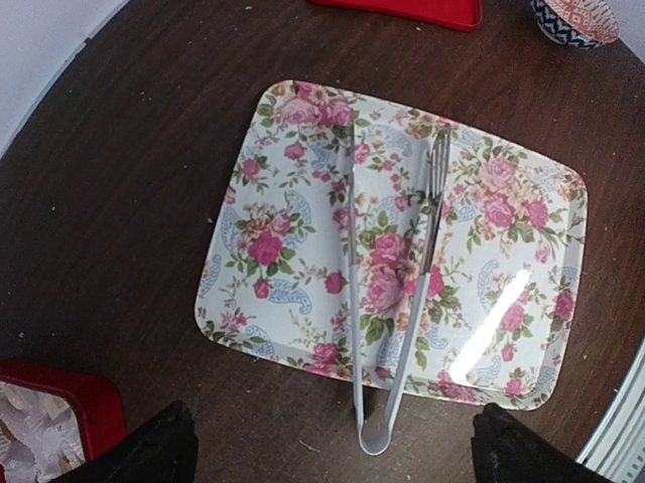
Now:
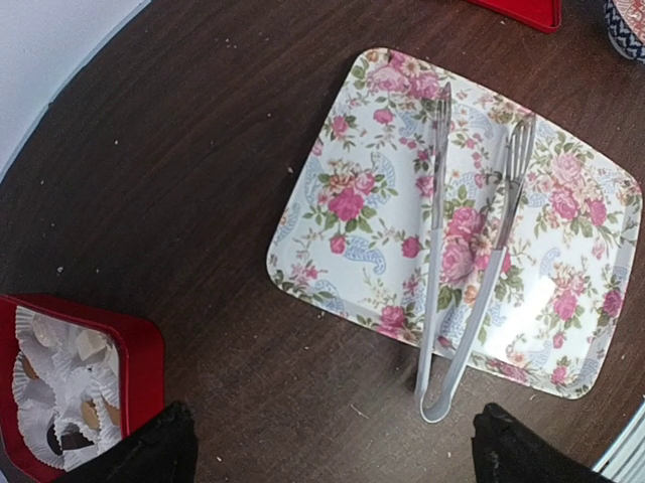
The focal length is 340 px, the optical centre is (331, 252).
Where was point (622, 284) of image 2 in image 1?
[572, 285]
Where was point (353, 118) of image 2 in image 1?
[264, 158]
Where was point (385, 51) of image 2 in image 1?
[290, 83]
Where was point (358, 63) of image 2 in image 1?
[263, 101]
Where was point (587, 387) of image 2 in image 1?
[545, 396]
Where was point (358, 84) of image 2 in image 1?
[266, 121]
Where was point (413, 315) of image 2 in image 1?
[346, 350]
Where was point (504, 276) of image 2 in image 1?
[438, 298]
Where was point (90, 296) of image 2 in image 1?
[50, 358]
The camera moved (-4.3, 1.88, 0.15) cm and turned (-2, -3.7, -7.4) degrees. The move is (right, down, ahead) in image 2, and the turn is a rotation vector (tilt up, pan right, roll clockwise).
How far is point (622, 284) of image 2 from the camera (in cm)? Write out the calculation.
In image 1: (572, 285)
Lens distortion: too large to triangulate
Depth by eye ≈ 22.3 cm
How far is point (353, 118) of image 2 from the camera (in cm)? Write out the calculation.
In image 1: (264, 158)
Lens distortion: too large to triangulate
Depth by eye ≈ 25.6 cm
